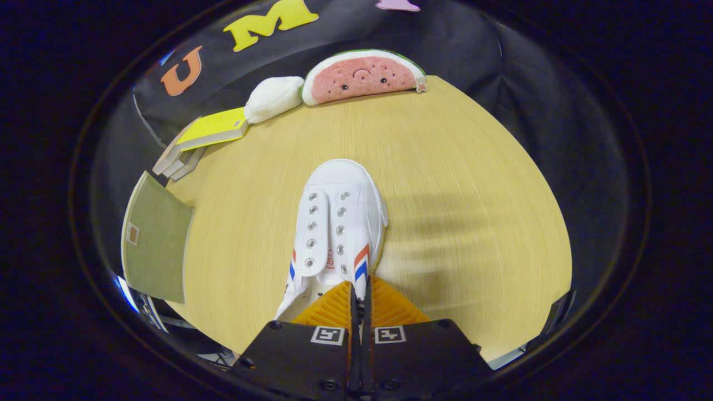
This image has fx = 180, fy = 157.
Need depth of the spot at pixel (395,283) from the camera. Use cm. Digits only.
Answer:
15.2
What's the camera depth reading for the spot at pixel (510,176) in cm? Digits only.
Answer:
17.3
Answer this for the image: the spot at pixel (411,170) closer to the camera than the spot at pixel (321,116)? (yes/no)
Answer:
yes
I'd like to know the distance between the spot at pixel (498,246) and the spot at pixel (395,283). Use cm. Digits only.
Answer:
11.4
